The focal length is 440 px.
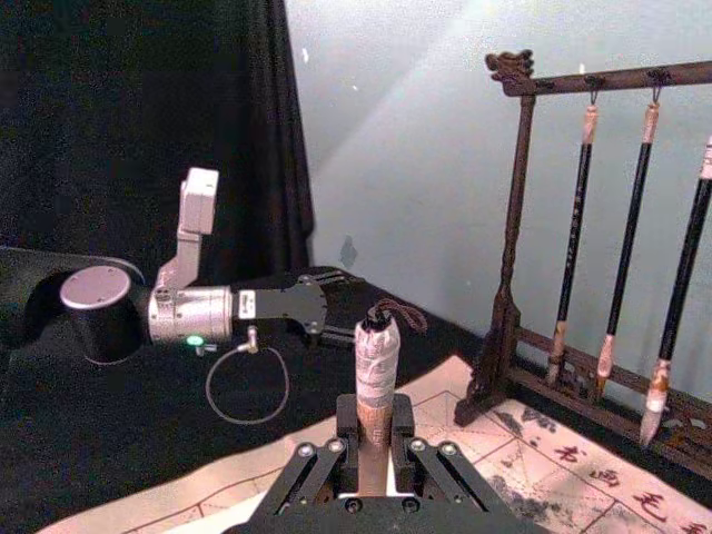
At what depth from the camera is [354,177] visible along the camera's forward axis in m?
0.873

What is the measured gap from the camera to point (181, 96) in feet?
2.977

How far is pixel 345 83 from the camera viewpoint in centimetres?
83.0

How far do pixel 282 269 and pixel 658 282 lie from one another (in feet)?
2.575

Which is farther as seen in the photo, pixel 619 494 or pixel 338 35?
pixel 338 35

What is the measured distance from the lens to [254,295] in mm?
462

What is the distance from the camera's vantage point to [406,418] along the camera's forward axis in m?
0.146

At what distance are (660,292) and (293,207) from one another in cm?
76.1

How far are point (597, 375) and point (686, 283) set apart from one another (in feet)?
0.358

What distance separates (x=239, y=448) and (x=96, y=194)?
2.198ft

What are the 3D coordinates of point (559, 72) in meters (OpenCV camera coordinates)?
(0.229, -0.218, 0.485)

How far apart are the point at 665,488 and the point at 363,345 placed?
40.2cm

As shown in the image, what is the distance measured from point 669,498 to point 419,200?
497 millimetres

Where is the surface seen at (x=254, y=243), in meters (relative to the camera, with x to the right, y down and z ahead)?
(-0.238, -0.059, 1.052)

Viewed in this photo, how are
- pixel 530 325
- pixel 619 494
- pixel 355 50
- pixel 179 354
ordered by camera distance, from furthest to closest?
pixel 355 50 → pixel 179 354 → pixel 530 325 → pixel 619 494

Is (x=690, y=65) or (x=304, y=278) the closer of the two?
(x=690, y=65)

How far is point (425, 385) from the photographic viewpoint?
543 mm

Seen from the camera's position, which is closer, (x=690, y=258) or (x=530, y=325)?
(x=690, y=258)

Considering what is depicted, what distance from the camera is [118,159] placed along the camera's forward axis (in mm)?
876

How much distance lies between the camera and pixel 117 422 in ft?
1.615

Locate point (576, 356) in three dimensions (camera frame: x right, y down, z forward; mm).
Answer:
(203, 81, 395)

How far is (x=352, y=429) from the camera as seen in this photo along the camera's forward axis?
0.472 feet

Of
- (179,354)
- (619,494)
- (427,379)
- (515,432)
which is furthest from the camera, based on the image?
(179,354)
